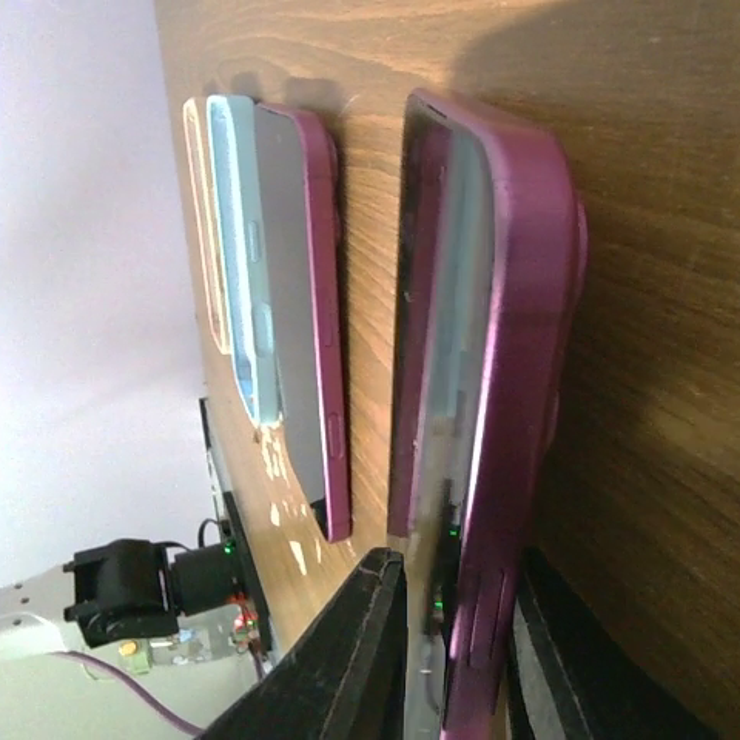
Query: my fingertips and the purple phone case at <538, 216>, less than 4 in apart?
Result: Yes
